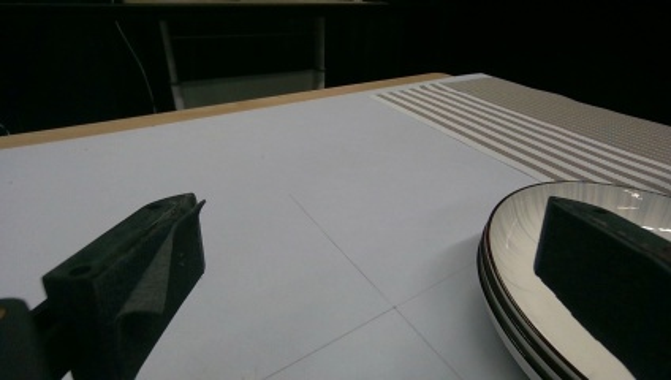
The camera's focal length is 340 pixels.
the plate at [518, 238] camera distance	21 cm.
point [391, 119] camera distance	44 cm.
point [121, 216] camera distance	26 cm.
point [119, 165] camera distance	32 cm.
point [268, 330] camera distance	18 cm.
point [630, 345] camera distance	7 cm.
